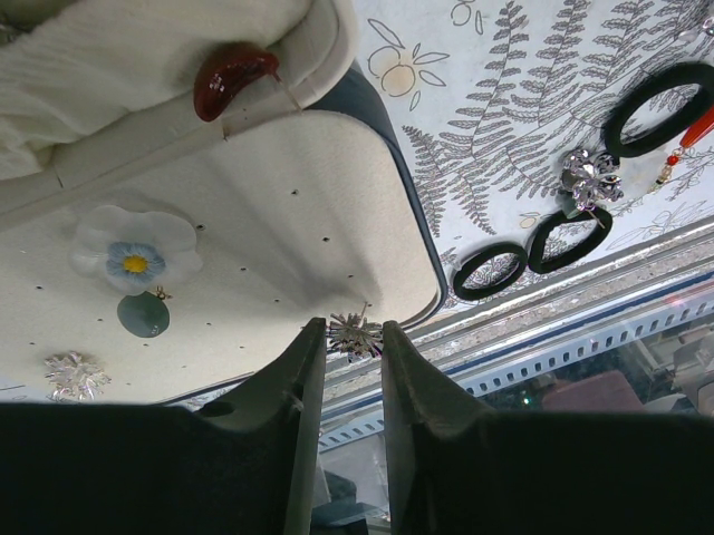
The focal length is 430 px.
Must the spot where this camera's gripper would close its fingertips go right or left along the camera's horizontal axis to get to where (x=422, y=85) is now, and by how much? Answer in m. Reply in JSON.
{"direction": "right", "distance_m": 0.023}

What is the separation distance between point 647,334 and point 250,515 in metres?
0.36

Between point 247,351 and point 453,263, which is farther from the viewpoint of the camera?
point 453,263

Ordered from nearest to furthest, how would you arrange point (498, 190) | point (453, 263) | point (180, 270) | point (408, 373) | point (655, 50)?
point (408, 373) < point (180, 270) < point (655, 50) < point (498, 190) < point (453, 263)

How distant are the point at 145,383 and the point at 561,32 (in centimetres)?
19.3

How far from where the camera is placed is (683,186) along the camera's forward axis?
0.660ft

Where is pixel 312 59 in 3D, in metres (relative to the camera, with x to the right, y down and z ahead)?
(-0.009, -0.041, 0.082)

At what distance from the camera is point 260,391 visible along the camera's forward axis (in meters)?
0.09

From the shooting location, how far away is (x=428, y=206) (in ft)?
0.58

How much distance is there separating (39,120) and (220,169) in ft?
0.11

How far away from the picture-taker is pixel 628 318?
0.30 meters

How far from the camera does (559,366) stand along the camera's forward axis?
34.2 centimetres

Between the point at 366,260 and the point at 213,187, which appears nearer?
the point at 213,187

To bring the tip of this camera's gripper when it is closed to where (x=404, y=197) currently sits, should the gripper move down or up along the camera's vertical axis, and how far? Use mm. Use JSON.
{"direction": "up", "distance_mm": 38}

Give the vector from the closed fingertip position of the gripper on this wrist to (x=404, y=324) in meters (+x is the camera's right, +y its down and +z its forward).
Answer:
(0.021, 0.002, 0.022)

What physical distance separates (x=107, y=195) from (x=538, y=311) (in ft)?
0.79

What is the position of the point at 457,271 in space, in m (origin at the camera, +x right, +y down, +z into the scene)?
(0.048, -0.001, 0.211)

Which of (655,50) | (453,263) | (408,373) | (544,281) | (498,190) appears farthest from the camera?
(544,281)

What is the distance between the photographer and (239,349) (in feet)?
0.54

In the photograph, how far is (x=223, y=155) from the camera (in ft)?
0.30

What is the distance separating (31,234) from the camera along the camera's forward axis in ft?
0.34

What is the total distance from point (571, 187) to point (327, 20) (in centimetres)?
12.9

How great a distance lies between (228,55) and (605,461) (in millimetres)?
84

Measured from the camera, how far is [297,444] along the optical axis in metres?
0.09

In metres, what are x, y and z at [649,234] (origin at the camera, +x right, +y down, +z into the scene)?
(0.154, -0.021, 0.227)

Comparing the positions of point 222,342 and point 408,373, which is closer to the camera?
point 408,373

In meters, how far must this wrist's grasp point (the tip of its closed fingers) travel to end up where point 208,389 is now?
0.08
